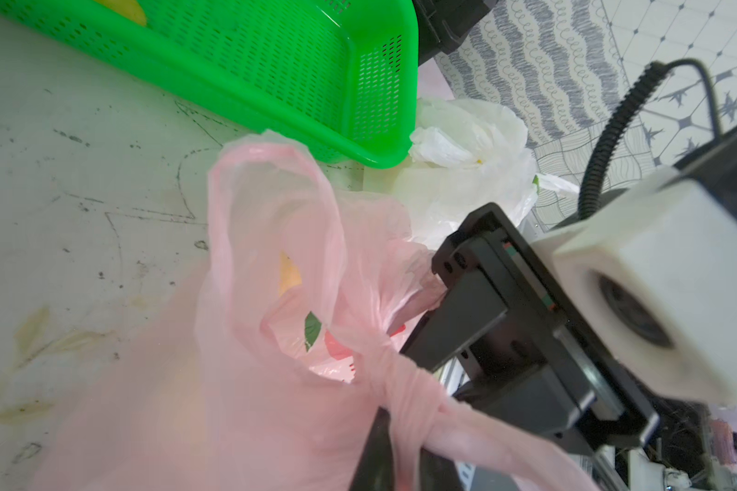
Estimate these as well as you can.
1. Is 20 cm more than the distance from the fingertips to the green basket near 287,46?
No
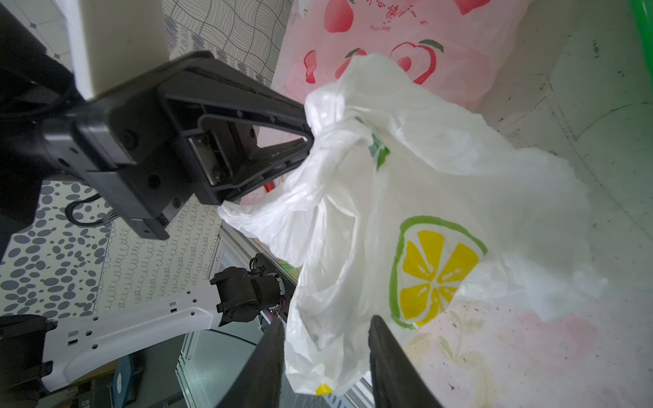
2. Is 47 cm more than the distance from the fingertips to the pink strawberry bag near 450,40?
Yes
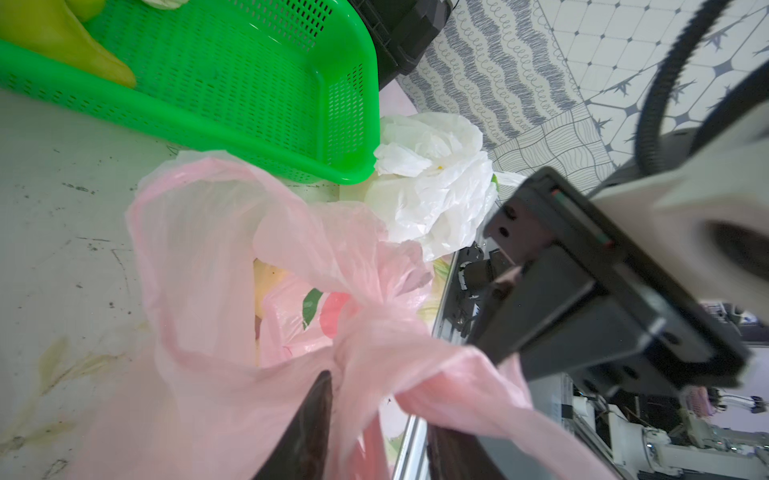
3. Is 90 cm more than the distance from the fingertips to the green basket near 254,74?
Yes
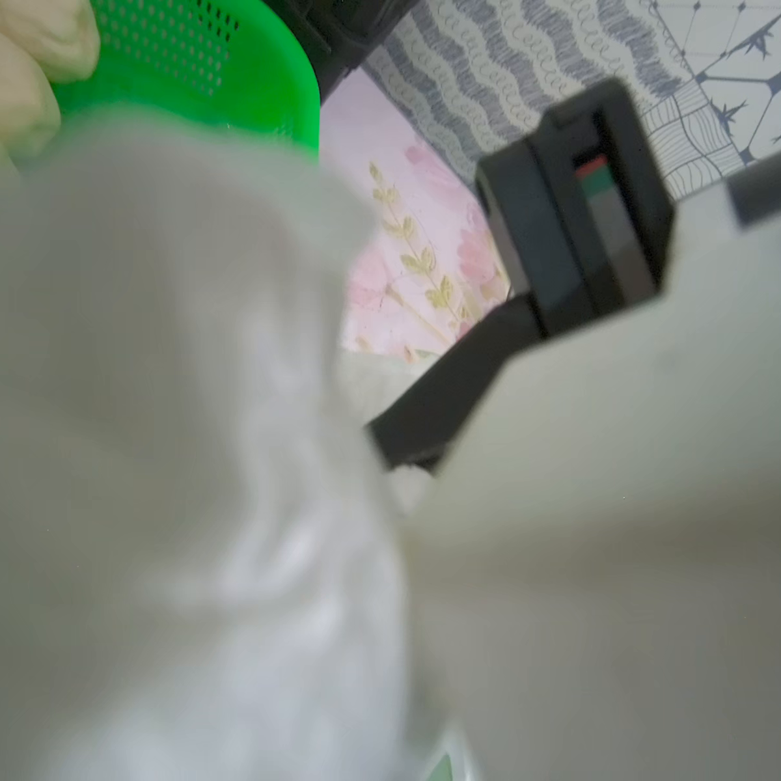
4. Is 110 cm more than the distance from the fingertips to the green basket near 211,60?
Yes
